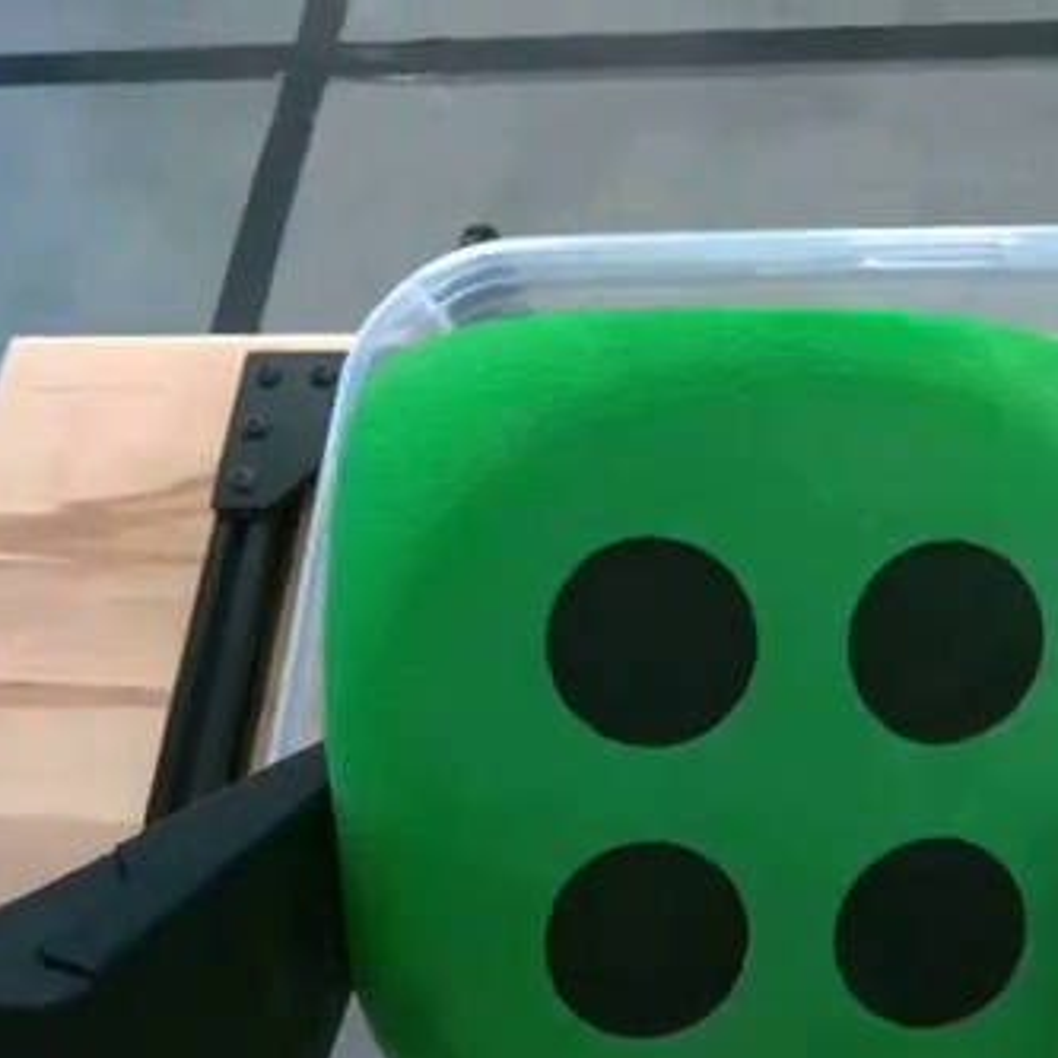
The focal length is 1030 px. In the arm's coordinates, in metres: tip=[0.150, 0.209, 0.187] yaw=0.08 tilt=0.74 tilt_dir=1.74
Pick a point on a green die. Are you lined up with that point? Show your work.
Green die: pixel (751, 716)
Spot straight below the gripper: (759, 759)
Gap right in the image: about 0.000 m
Gap up in the image: about -0.003 m
Image right, in the arm's axes = (cos(yaw), sin(yaw)) = (cos(0.08), sin(0.08)) = (0.997, 0.080)
Image up, in the arm's axes = (-sin(yaw), cos(yaw)) = (-0.080, 0.997)
Move = gap right * image right + gap up * image up = 0.000 * (0.997, 0.080) + (-0.003) * (-0.080, 0.997) = (0.000, -0.003) m
Goal = tip + move = (0.150, 0.209) + (0.000, -0.003) = (0.150, 0.206) m
Length of the move = sqrt(0.000^2 + (-0.003)^2) = 0.003 m
Lined up (within 0.02 m)? 0.003 < 0.02, so yes
